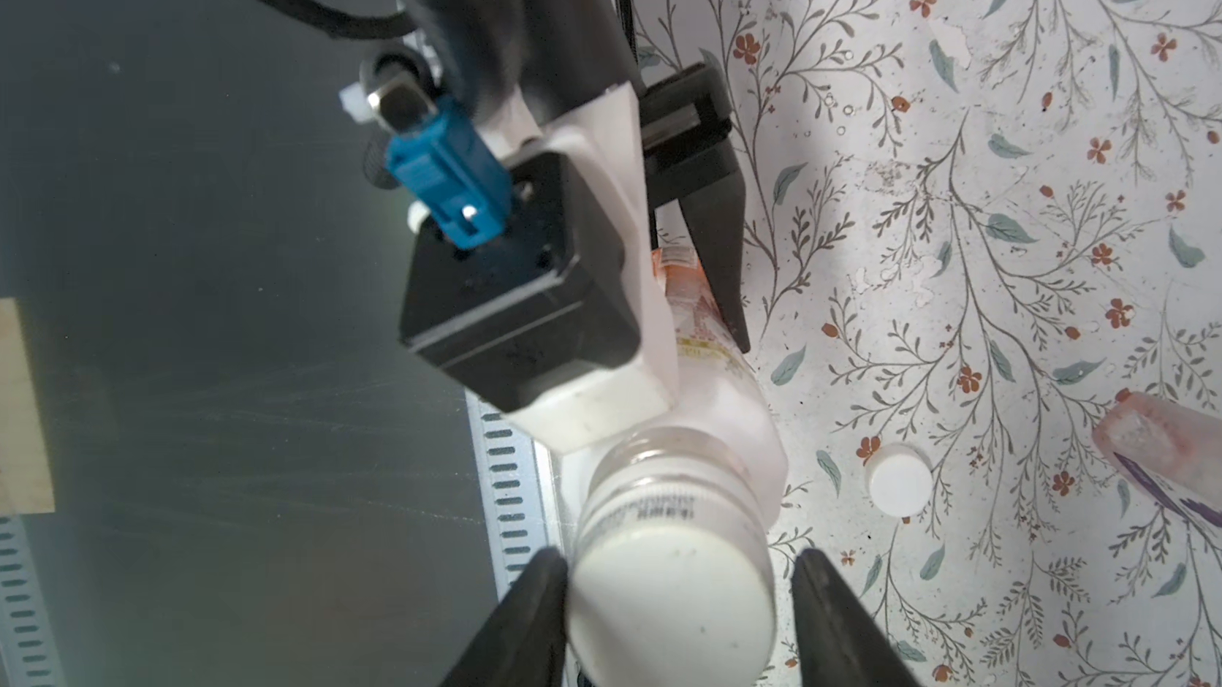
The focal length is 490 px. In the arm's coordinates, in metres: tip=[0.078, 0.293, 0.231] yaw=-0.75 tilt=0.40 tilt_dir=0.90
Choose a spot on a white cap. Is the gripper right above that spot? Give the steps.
White cap: pixel (672, 621)
Going straight down, the gripper lands at: (683, 580)
Gap right in the image ≈ -0.001 m
Gap up in the image ≈ -0.001 m
Image right, in the arm's axes = (cos(yaw), sin(yaw)) = (cos(-0.75), sin(-0.75)) = (0.732, -0.682)
Image up, in the arm's axes = (-sin(yaw), cos(yaw)) = (0.682, 0.732)
Move = gap right × image right + gap up × image up = -0.001 × (0.732, -0.682) + (-0.001) × (0.682, 0.732) = (-0.001, 0.000) m
New position = tip + move = (0.078, 0.293) + (-0.001, 0.000) = (0.077, 0.293) m
Distance to move = √((-0.001)² + 0.000²) = 0.001 m
Lined up (within 0.02 m)? 0.001 < 0.02, so yes
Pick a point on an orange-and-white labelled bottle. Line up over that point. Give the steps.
Orange-and-white labelled bottle: pixel (733, 414)
Going straight down, the gripper lands at: (683, 580)
Gap right in the image ≈ 0.011 m
Gap up in the image ≈ 0.025 m
Image right, in the arm's axes = (cos(yaw), sin(yaw)) = (cos(-0.75), sin(-0.75)) = (0.732, -0.682)
Image up, in the arm's axes = (-sin(yaw), cos(yaw)) = (0.682, 0.732)
Move = gap right × image right + gap up × image up = 0.011 × (0.732, -0.682) + 0.025 × (0.682, 0.732) = (0.025, 0.011) m
New position = tip + move = (0.078, 0.293) + (0.025, 0.011) = (0.103, 0.304) m
Distance to move = √(0.025² + 0.011²) = 0.027 m
Lined up to begin with (within 0.02 m)? 0.027 ≥ 0.02, so no
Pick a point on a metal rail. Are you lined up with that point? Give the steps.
Metal rail: pixel (508, 477)
Going straight down, the gripper lands at: (683, 580)
Gap right in the image ≈ -0.124 m
Gap up in the image ≈ -0.074 m (as if seen from straight overhead; perspective puts the point's pixel above the landing spot)
Image right, in the arm's axes = (cos(yaw), sin(yaw)) = (cos(-0.75), sin(-0.75)) = (0.732, -0.682)
Image up, in the arm's axes = (-sin(yaw), cos(yaw)) = (0.682, 0.732)
Move = gap right × image right + gap up × image up = -0.124 × (0.732, -0.682) + (-0.074) × (0.682, 0.732) = (-0.141, 0.030) m
New position = tip + move = (0.078, 0.293) + (-0.141, 0.030) = (-0.063, 0.323) m
Distance to move = √((-0.141)² + 0.030²) = 0.144 m
Lined up (within 0.02 m)? 0.144 ≥ 0.02, so no
